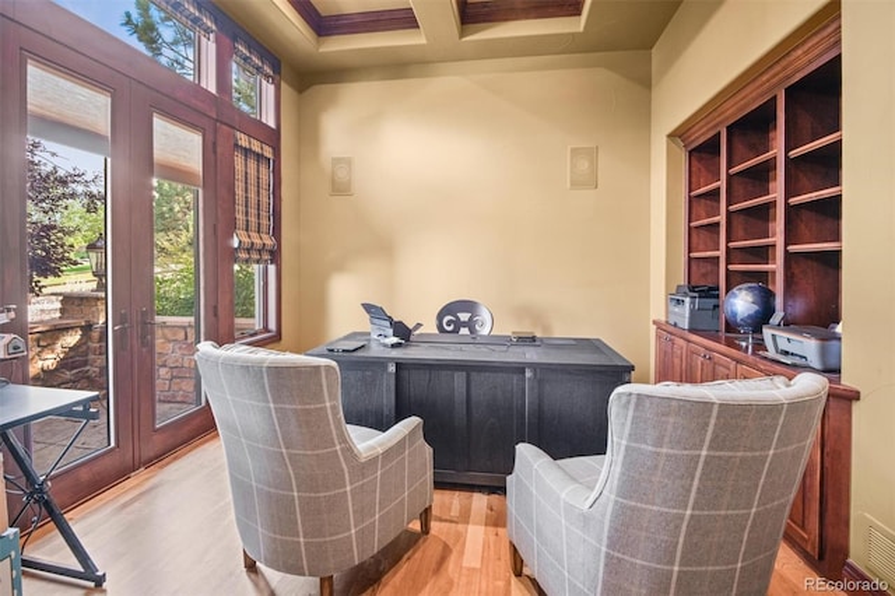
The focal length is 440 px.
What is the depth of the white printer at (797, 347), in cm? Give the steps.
Edge pixels: (763, 343), (841, 351)
Real size: about 35.9 cm
Size in the image = sqrt((841 - 763)^2 + (351 - 343)^2) = 78 px
Distance = focal length * real size / size in the image = 440 * 35.9 / 78 = 202.5 cm
